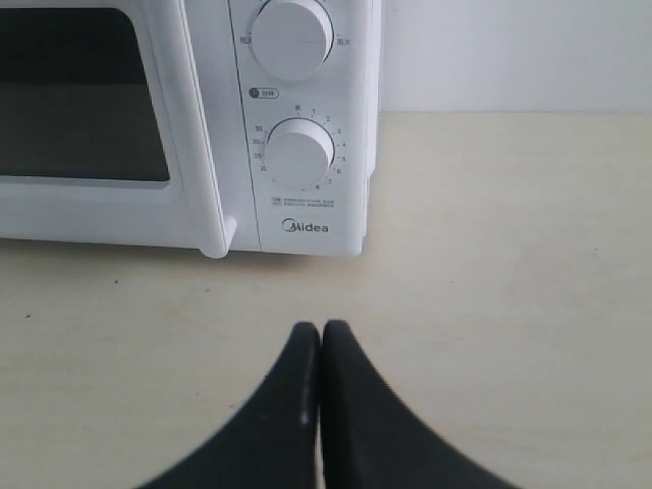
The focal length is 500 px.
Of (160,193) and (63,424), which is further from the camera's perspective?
(160,193)

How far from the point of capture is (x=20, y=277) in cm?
40.4

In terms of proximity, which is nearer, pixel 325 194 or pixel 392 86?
pixel 325 194

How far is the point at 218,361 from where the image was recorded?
12.93 inches

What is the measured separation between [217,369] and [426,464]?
10.99 inches

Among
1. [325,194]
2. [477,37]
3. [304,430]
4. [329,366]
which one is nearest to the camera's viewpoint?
[304,430]

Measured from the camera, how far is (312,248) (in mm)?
376

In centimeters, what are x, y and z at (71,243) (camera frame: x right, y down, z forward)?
(-21.8, 1.7, 43.8)

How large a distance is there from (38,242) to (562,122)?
1.882 ft

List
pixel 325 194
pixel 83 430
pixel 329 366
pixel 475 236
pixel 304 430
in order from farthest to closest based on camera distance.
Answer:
pixel 475 236 → pixel 325 194 → pixel 83 430 → pixel 329 366 → pixel 304 430

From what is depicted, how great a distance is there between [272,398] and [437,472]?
0.099 ft

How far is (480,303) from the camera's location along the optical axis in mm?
364

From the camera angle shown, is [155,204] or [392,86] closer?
[155,204]

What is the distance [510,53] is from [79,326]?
52.7 cm

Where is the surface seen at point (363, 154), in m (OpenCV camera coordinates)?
(0.026, -0.047, 0.336)

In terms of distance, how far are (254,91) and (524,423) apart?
0.252 meters

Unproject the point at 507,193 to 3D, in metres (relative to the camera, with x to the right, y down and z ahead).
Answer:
(0.176, -0.030, 0.483)

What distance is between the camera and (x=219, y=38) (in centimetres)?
29.8

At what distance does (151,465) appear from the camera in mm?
273

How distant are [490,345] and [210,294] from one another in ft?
0.666

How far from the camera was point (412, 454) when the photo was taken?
0.066 metres

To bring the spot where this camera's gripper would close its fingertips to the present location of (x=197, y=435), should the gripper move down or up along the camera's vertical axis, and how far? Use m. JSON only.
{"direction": "down", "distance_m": 0.088}

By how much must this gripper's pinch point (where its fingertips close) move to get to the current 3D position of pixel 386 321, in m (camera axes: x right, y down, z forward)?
(0.044, 0.036, 0.232)

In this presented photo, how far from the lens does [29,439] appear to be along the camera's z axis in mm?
288

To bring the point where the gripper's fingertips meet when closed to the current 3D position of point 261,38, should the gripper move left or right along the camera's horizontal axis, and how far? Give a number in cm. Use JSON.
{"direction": "left", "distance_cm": 3.5}

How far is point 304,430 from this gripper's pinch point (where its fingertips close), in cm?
4.7

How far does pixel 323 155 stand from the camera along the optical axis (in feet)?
1.042
